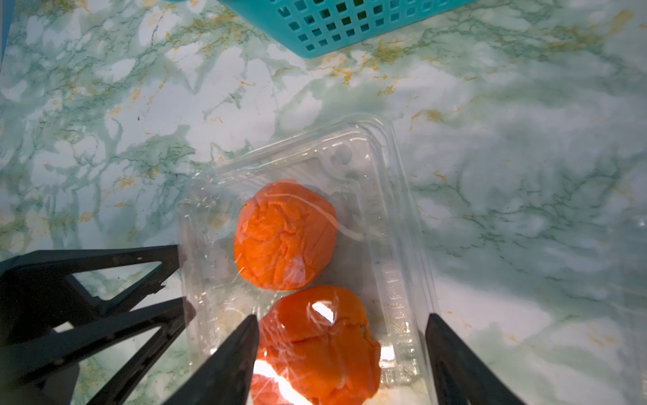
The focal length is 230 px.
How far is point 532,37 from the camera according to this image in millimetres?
155

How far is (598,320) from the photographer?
5.16 inches

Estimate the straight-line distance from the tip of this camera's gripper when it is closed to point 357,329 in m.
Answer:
0.04

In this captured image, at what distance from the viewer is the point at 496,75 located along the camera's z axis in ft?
0.52

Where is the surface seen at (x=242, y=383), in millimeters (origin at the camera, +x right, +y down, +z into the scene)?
(-34, 64, 83)

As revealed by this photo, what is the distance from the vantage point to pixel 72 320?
15.5 centimetres

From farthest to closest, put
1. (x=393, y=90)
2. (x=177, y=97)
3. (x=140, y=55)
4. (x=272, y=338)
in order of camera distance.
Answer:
(x=140, y=55) → (x=177, y=97) → (x=393, y=90) → (x=272, y=338)

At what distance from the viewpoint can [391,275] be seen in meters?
0.16

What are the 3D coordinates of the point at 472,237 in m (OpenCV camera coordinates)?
(0.092, 0.024, 0.153)

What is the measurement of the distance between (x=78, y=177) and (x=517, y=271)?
17.59 inches

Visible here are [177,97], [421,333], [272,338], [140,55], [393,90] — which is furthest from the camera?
[140,55]

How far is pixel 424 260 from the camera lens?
0.16 m

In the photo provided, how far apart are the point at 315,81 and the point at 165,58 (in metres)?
0.19

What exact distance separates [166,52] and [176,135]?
0.09 meters

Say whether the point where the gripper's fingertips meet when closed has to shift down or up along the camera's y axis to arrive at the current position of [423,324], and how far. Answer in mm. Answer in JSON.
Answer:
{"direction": "down", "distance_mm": 30}

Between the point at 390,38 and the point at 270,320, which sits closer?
the point at 270,320

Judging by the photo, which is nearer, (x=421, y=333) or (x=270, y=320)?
(x=270, y=320)

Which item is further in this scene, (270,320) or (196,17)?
(196,17)

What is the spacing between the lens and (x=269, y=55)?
0.21 metres

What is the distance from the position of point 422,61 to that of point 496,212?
0.379ft

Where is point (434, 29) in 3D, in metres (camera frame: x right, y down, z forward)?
(0.076, -0.120, 0.173)

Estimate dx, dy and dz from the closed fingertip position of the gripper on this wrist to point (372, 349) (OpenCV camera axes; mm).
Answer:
(20, 27, 29)

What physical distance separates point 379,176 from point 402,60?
0.284 ft

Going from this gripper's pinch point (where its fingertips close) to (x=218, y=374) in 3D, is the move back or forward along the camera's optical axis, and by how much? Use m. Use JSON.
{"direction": "back", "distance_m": 0.029}

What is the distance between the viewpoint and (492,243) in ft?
0.49

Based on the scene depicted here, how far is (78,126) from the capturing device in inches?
10.99

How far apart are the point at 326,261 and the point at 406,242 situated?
0.06m
